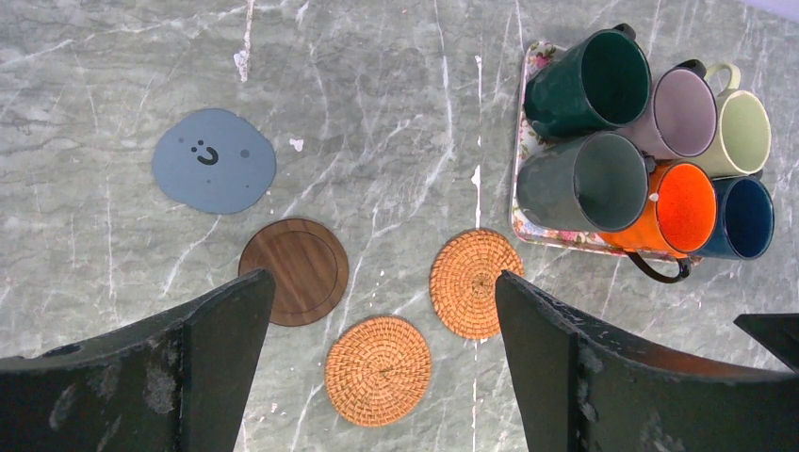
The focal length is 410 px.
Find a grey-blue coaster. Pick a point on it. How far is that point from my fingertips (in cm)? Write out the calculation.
Where the fingertips would meet: pixel (381, 276), depth ~ 14.9 cm
Grey-blue coaster: pixel (215, 172), depth ~ 32.4 cm
Ahead = object depth - fingertip depth = 32.4 - 14.9 = 17.5 cm
Right of the fingertips ~ -14.0 cm
Down from the fingertips ~ -6.2 cm
Total distance = sqrt(ahead**2 + right**2 + down**2) = sqrt(17.5**2 + (-14.0)**2 + (-6.2)**2) = 23.3 cm
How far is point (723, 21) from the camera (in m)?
0.556
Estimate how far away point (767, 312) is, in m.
0.576
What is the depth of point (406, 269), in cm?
38.2
